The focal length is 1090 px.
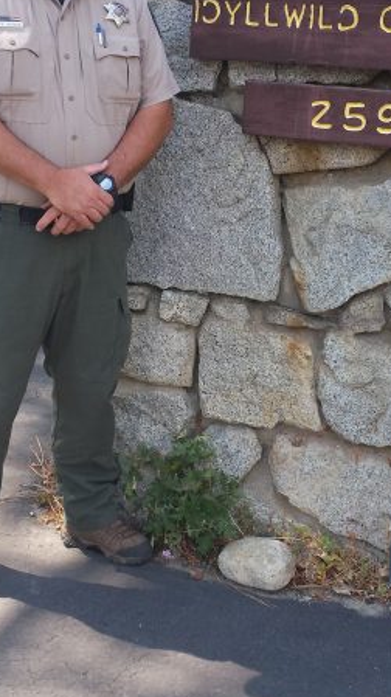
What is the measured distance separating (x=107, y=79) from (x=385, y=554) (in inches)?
63.1

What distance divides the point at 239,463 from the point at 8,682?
976 mm

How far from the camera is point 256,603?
3.16 m

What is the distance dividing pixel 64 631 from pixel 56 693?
26 centimetres

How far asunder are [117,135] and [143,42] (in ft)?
0.89

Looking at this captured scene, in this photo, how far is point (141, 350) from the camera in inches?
136

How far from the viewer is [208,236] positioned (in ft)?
10.7

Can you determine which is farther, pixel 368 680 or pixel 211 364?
pixel 211 364

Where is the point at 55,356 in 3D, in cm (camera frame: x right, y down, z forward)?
(-41, 2, 322)

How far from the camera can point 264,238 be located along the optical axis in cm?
318

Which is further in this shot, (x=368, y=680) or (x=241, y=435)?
(x=241, y=435)

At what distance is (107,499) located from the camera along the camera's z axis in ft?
11.0

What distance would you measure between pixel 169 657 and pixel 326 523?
68 centimetres

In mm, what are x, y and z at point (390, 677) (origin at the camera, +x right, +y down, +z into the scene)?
(495, 832, 2830)

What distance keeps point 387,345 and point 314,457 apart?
423 mm

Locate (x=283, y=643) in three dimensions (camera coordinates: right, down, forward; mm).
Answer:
(235, 781, 2971)

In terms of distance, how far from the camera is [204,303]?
10.9 ft

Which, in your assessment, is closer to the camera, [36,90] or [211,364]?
[36,90]

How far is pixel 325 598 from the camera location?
319 cm

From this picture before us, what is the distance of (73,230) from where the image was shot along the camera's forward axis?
9.56 ft

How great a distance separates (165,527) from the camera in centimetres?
338
